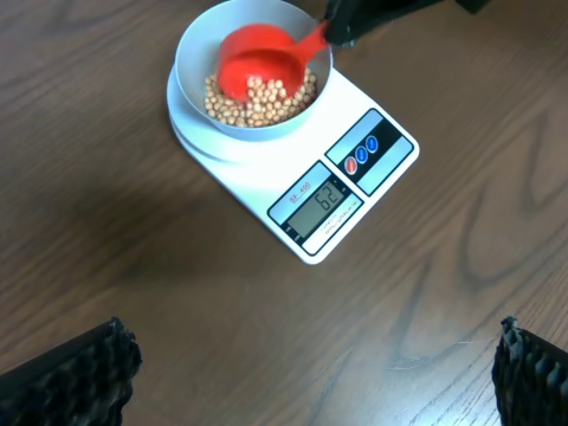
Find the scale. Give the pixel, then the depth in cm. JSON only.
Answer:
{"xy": [344, 178], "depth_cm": 33.9}

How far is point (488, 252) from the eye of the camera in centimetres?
33.4

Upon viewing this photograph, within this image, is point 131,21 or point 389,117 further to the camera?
point 131,21

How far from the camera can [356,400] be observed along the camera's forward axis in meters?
0.305

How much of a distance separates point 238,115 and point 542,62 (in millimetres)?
335

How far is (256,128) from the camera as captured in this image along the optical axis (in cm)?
28.0

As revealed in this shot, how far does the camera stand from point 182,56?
305 mm

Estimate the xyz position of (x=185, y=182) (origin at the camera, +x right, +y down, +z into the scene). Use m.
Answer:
(-0.090, -0.028, 0.362)

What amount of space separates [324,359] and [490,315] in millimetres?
149

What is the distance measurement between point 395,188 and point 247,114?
0.494 ft

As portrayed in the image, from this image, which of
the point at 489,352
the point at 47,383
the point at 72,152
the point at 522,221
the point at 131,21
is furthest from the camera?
the point at 131,21

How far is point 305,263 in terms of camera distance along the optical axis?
33.7cm

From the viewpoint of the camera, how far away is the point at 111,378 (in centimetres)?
9.2

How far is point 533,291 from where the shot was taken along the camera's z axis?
0.323 m

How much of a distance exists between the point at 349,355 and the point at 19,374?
279mm

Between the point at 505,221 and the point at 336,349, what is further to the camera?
the point at 505,221

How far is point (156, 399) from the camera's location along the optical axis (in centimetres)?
31.1

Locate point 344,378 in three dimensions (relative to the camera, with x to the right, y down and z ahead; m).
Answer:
(0.050, 0.135, 0.310)
